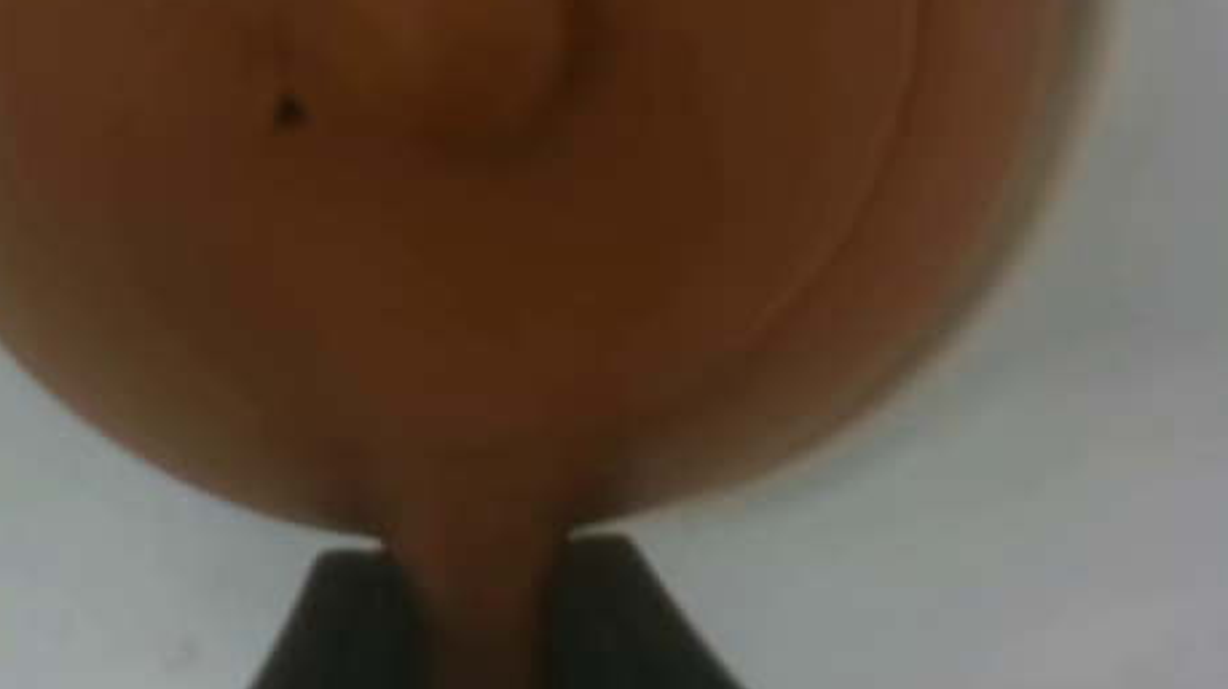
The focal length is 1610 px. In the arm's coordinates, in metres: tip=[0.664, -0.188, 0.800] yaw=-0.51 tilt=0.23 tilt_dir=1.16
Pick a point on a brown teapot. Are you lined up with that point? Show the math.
Brown teapot: pixel (457, 41)
Where the gripper would land: (459, 625)
Error right in the image ~ 0.001 m
Error up in the image ~ 0.042 m
Image right, in the arm's axes = (cos(yaw), sin(yaw)) = (cos(-0.51), sin(-0.51)) = (0.873, -0.488)
Image up, in the arm's axes = (-sin(yaw), cos(yaw)) = (0.488, 0.873)
Move = error right * image right + error up * image up = 0.001 * (0.873, -0.488) + 0.042 * (0.488, 0.873) = (0.021, 0.036) m
Target = tip + move = (0.664, -0.188) + (0.021, 0.036) = (0.685, -0.152) m
Length of the move = sqrt(0.021**2 + 0.036**2) = 0.042 m
Lined up (within 0.02 m)? 0.042 >= 0.02, so no
